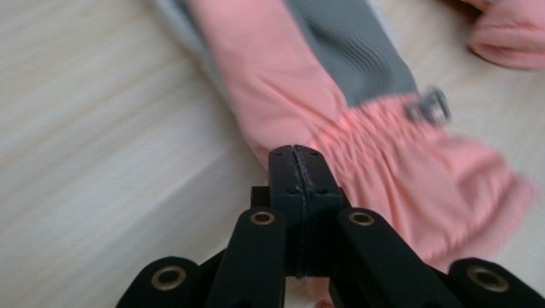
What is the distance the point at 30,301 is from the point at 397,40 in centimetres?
22.2

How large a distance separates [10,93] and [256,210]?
141 mm

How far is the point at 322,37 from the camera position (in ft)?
0.546

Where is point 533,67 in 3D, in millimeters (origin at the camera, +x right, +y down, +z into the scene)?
(159, -53, 182)

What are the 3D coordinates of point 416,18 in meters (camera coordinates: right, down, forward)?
(0.091, -0.085, 0.187)

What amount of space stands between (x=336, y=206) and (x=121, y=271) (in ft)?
0.314

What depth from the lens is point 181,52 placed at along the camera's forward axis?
0.156m

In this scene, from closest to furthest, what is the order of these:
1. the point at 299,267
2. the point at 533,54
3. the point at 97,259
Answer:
the point at 299,267 → the point at 97,259 → the point at 533,54

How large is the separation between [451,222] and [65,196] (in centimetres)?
16.3

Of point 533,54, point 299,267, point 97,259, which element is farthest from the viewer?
point 533,54

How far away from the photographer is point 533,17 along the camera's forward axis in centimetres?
15.6

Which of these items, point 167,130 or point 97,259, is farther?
point 167,130

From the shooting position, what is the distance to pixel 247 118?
0.133 meters

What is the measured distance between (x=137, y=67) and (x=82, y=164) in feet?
0.180

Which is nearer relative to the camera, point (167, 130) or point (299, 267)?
point (299, 267)

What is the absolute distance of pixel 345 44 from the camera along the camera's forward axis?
164mm

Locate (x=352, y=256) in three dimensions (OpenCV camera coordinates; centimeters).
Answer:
(1.7, 2.2, 6.4)

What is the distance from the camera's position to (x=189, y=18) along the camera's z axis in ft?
0.508

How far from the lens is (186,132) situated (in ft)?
0.470

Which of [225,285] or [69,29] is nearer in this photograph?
[225,285]

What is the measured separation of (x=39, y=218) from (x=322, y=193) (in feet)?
0.395

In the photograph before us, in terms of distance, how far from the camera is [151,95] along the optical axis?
146mm

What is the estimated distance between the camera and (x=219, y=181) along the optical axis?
5.43 inches
